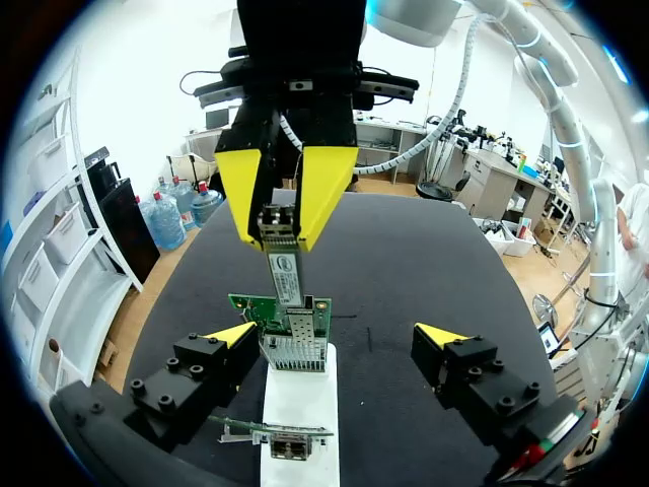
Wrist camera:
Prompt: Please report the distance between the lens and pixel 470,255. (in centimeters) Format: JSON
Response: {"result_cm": 39.5}

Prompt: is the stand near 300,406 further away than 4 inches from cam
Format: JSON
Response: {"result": true}

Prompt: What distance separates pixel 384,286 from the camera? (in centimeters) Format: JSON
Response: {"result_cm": 32.6}

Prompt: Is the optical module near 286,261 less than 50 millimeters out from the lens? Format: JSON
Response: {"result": false}

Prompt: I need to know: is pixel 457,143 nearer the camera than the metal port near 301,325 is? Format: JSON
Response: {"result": false}

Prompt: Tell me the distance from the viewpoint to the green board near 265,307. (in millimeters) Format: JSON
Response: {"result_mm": 129}

